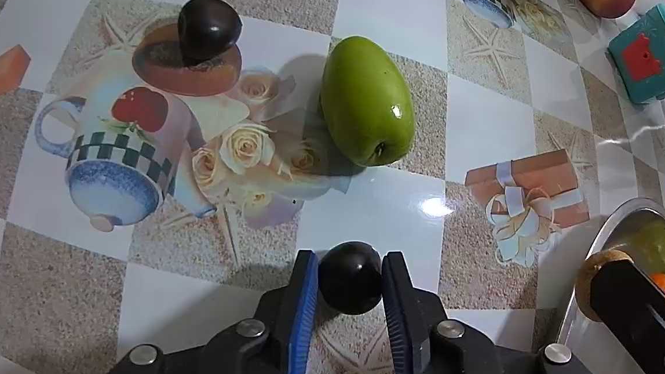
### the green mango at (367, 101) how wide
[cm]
Approximately 3.6 cm.

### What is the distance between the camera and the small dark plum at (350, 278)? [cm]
Approximately 12.0 cm.

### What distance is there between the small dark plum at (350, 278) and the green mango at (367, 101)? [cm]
Approximately 6.4 cm.

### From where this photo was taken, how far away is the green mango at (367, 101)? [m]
Approximately 0.130 m.

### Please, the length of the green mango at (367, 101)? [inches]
Approximately 2.2 in.

